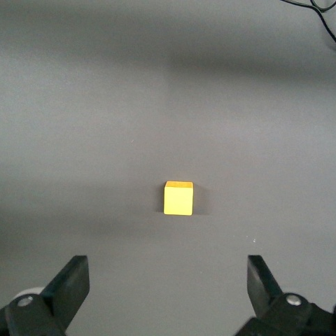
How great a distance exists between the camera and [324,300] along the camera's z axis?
0.546 meters

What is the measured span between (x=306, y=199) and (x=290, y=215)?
0.042m

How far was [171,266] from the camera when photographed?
55.1 centimetres

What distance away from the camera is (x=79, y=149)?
0.523m

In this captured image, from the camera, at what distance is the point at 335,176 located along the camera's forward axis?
1.656 ft

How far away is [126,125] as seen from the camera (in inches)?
20.13

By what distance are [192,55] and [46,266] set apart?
19.94 inches

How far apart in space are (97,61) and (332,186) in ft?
1.643

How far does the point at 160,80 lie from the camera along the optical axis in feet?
1.626

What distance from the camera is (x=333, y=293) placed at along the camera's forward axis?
542 mm

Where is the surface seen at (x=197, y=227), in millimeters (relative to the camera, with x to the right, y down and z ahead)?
(59, 117, 535)

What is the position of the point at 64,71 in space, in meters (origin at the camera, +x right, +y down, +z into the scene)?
(-0.189, -0.176, 0.503)

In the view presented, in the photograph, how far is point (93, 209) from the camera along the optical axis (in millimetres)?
541

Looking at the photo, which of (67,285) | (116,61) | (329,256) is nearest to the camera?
(67,285)

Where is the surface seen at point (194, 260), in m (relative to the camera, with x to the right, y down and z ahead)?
(0.055, 0.187, 0.546)

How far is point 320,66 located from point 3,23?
57.8 centimetres

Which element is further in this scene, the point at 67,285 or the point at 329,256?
the point at 329,256

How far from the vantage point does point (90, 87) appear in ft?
1.655

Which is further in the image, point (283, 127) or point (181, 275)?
point (181, 275)

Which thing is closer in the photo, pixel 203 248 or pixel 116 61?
pixel 116 61

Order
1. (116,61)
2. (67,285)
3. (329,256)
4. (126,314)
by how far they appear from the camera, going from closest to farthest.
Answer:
(67,285) < (116,61) < (329,256) < (126,314)

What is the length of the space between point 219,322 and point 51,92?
0.572 metres

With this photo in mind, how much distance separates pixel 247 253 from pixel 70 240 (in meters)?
0.359
